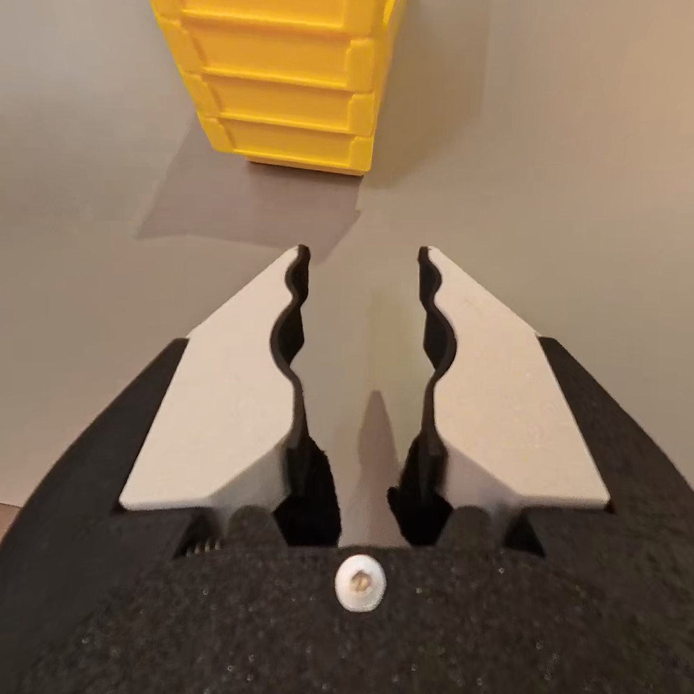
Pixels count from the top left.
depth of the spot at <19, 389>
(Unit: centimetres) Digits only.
22.8
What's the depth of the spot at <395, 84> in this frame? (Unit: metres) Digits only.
0.295
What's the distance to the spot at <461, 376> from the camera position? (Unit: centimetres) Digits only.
8.3
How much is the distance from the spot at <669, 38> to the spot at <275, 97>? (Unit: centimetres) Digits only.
34.0
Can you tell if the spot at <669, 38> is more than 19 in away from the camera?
Nope
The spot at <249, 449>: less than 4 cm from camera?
Nope
